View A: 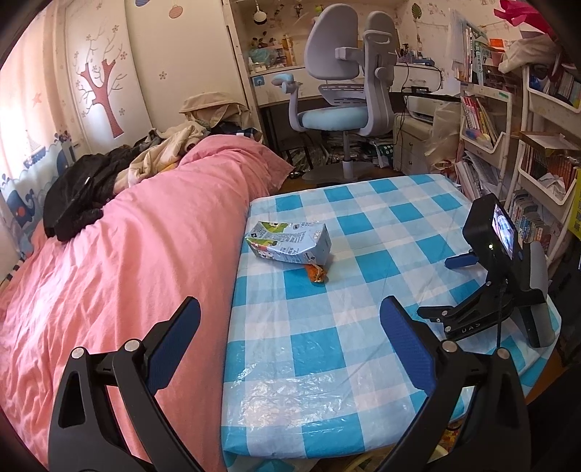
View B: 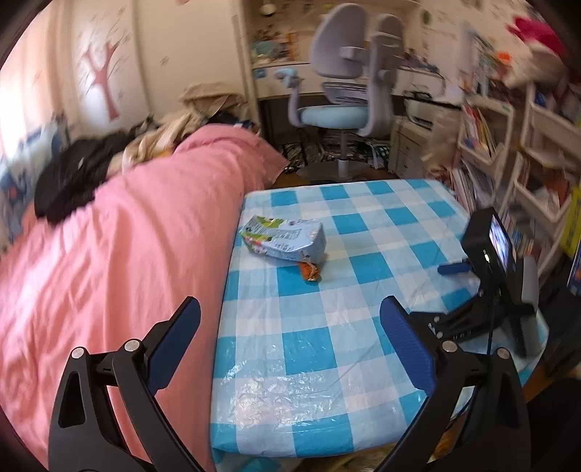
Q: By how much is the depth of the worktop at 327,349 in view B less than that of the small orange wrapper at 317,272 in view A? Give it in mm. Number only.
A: 74
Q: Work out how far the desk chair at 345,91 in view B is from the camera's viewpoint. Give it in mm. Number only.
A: 660
